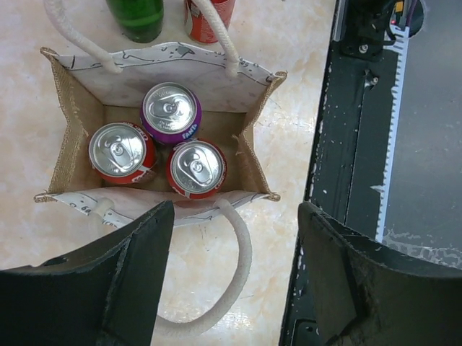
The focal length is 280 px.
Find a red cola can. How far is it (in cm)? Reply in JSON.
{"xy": [120, 148], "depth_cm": 27.5}
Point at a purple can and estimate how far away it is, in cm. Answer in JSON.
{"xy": [170, 113], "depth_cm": 28.6}
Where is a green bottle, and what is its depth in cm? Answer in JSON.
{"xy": [140, 17], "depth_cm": 34.0}
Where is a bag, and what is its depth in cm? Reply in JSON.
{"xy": [103, 86], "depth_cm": 30.6}
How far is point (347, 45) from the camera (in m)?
0.443
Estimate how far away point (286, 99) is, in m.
0.429
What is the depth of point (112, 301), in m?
0.077
